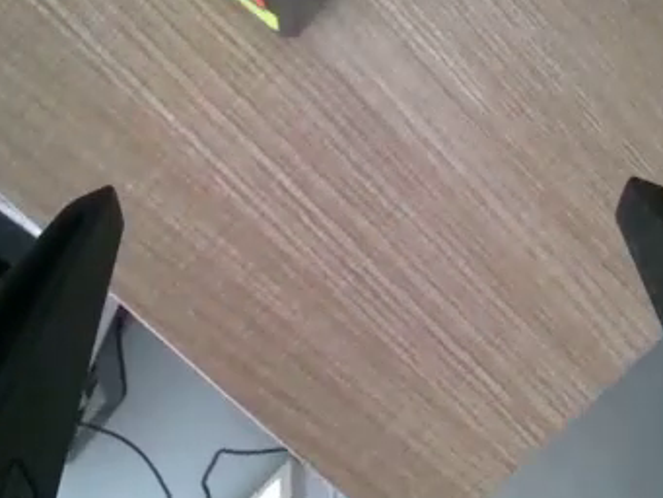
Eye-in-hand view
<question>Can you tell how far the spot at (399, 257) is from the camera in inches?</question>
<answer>9.0 inches.</answer>
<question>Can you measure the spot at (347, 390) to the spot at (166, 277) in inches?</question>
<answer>3.1 inches.</answer>
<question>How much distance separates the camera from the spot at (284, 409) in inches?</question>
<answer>9.3 inches.</answer>
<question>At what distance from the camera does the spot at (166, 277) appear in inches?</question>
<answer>8.8 inches.</answer>
